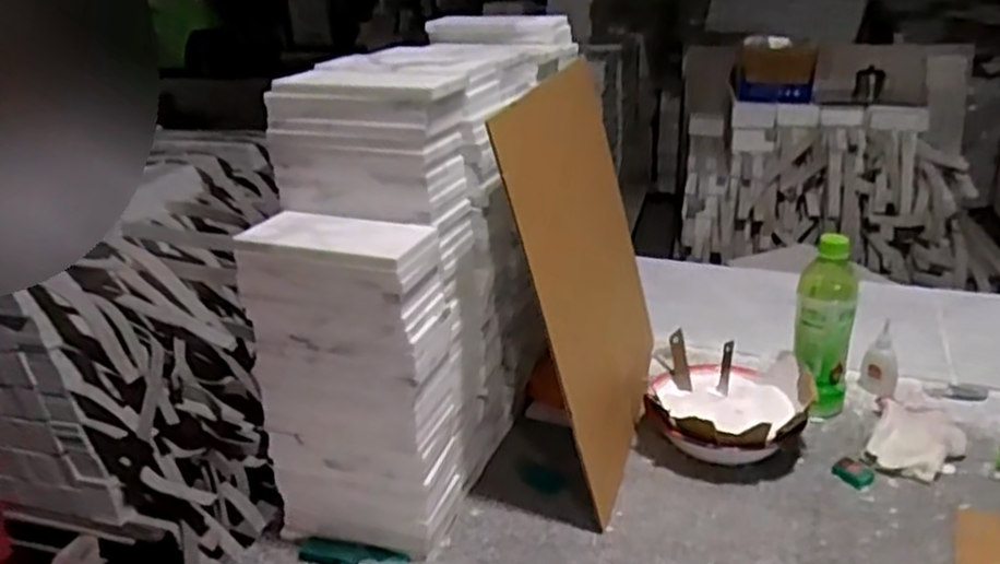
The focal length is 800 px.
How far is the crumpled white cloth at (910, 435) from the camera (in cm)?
85.7
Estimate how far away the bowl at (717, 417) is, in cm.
86.1
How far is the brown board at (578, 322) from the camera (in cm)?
86.1
